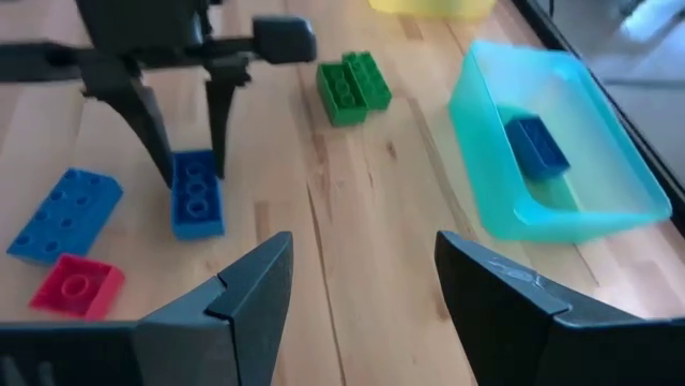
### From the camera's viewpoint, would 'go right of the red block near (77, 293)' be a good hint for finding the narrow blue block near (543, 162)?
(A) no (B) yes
B

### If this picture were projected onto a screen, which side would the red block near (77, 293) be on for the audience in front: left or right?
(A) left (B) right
A

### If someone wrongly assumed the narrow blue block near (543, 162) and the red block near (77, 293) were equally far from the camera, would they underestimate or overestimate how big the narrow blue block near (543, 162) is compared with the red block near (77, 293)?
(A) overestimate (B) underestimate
B

